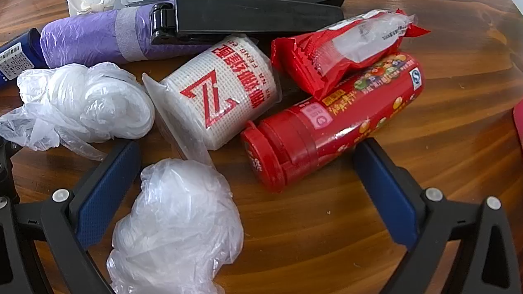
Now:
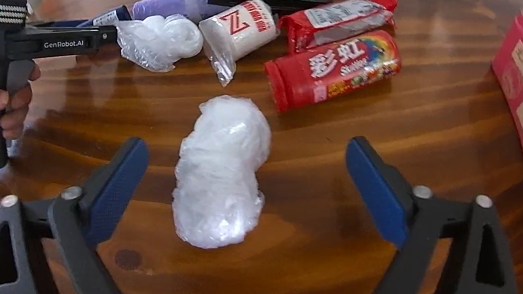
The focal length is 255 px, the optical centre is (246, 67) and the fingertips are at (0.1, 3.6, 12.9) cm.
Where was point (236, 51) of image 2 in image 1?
[212, 146]
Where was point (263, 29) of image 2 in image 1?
[259, 103]
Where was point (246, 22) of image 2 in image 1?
[231, 97]
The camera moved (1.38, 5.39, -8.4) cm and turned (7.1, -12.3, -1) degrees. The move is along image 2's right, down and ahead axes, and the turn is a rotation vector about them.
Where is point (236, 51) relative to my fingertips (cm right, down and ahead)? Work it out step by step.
Same point in image 1: (212, 146)
Lens distortion: small
Corrected for the turn = (212, 146) rotated by (-7.1, 12.3, 1) degrees = (265, 182)
Shift in y = 182 - 51 = 131 px
Pixels from centre = 182 - 67 = 115 px
Depth = (focal length * move down - pixels from centre * move ahead) / shift = (255 * 5.39 - 115 * (-8.4)) / 131 = (1374.45 - (-966)) / 131 = 2340.45 / 131 = 17.9 cm
Right of the camera = (x - centre x) * depth / focal length = (236 - 246) * 17.9 / 255 = -0.7 cm
Down from the camera = (y - centre y) * depth / focal length = (51 - 67) * 17.9 / 255 = -1.1 cm
Offset = (right, down, depth) - fingertips = (-0.7, -1.1, 17.9) - (0.1, 3.6, 12.9) = (-0.8, -4.7, 5.0) cm
If I closed now, would that point be between the fingertips? no
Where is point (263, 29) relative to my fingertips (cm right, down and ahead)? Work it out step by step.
Same point in image 1: (259, 103)
Lens distortion: small
Corrected for the turn = (259, 103) rotated by (-7.1, 12.3, 1) degrees = (316, 139)
Shift in y = 139 - 29 = 110 px
Pixels from centre = 139 - 67 = 72 px
Depth = (focal length * move down - pixels from centre * move ahead) / shift = (255 * 5.39 - 72 * (-8.4)) / 110 = (1374.45 - (-604.8)) / 110 = 1979.25 / 110 = 18.0 cm
Right of the camera = (x - centre x) * depth / focal length = (263 - 246) * 18.0 / 255 = 1.2 cm
Down from the camera = (y - centre y) * depth / focal length = (29 - 67) * 18.0 / 255 = -2.7 cm
Offset = (right, down, depth) - fingertips = (1.2, -2.7, 18.0) - (0.1, 3.6, 12.9) = (1.1, -6.3, 5.1) cm
If I closed now, would that point be between the fingertips? no
